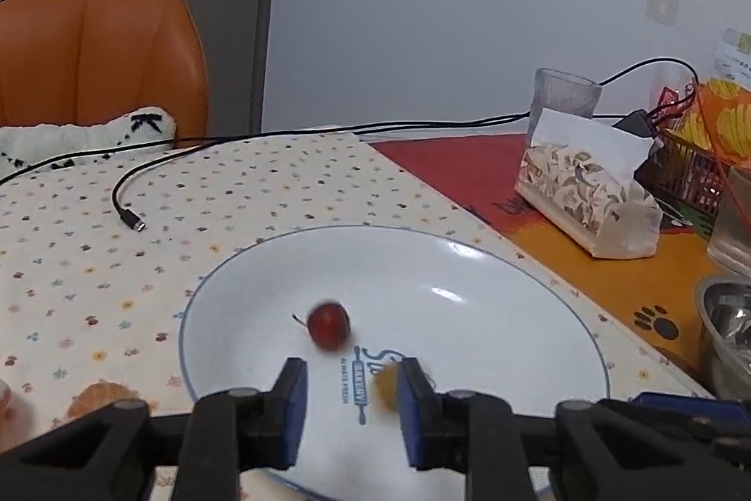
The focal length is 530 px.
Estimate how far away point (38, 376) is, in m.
0.228
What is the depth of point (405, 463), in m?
0.216
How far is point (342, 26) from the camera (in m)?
1.364
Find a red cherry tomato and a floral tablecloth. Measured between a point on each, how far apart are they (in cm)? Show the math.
Red cherry tomato: at (327, 323), depth ≈ 26.8 cm
Floral tablecloth: at (9, 269), depth ≈ 30.1 cm
Offset across the image ≈ 22.3 cm
Depth offset = 30.1 − 26.8 = 3.3 cm
Total distance = √(offset across the image² + depth offset²) = √(22.3² + 3.3²) = 22.5 cm
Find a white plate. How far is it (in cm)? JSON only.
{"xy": [502, 311], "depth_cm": 29.7}
